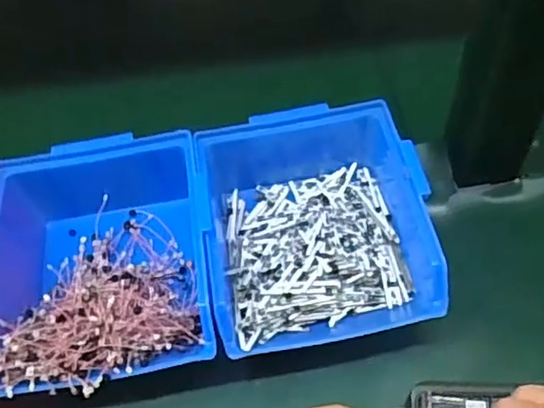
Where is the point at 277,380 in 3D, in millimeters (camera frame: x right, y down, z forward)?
(3, 103, 349)

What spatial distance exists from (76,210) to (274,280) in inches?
5.81

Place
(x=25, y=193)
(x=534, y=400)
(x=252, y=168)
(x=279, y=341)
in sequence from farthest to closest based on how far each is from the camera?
1. (x=252, y=168)
2. (x=25, y=193)
3. (x=279, y=341)
4. (x=534, y=400)

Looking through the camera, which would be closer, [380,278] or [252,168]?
[380,278]

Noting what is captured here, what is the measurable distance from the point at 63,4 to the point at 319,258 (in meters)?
0.865

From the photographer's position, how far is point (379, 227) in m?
0.376

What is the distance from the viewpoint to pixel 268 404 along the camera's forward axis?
0.341 meters

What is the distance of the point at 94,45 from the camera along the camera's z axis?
42.56 inches

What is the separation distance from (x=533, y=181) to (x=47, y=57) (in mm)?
915

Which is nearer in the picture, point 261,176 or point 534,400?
point 534,400

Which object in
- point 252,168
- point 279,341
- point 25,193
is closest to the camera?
point 279,341

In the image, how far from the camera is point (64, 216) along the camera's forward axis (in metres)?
0.405

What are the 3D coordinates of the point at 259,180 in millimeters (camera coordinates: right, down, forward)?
(-8, -16, 413)

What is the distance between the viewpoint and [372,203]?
390mm

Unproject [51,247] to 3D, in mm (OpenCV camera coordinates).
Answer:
(-143, 28, 397)

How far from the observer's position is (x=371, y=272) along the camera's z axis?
14.19 inches

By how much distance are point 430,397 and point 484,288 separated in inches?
3.85

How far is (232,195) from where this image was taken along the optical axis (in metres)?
0.407

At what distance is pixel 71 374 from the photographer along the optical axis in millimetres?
310

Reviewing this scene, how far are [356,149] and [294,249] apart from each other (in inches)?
3.56

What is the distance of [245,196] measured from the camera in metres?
0.407

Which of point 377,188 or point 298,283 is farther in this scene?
point 377,188

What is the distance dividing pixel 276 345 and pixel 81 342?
0.103 m
